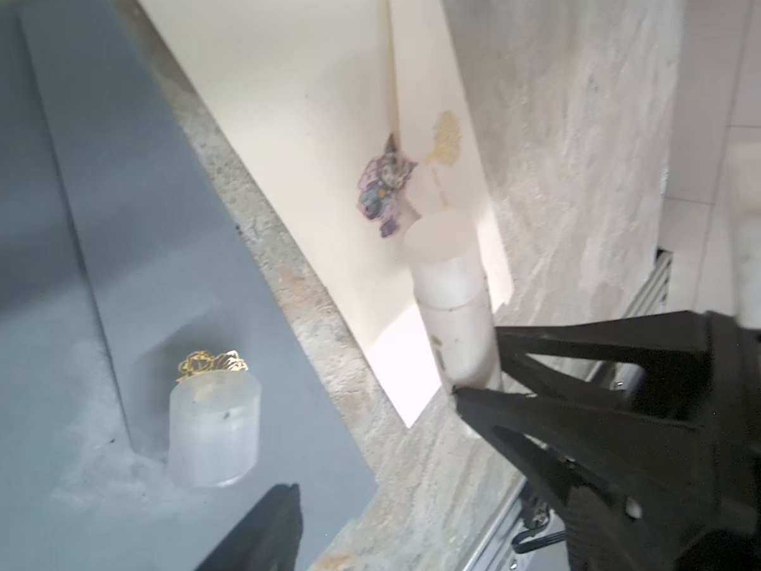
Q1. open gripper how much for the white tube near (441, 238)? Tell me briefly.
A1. To fit around the white tube near (441, 238), the fingers should spread 0.9 in.

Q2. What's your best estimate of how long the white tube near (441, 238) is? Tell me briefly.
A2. The maximum extent of the white tube near (441, 238) is roughly 2.4 in.

